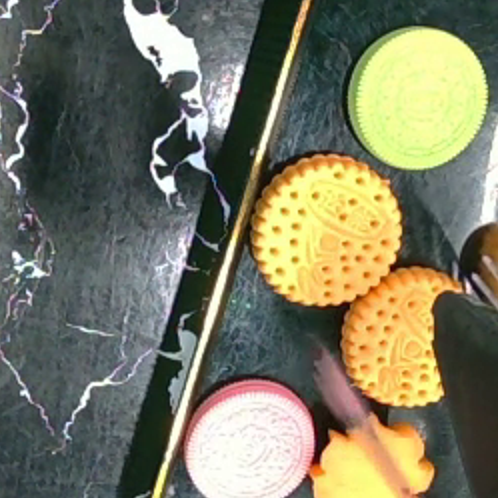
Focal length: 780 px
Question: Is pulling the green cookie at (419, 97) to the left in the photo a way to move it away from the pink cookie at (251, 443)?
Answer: no

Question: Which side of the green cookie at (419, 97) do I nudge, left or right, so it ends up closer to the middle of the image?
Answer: right

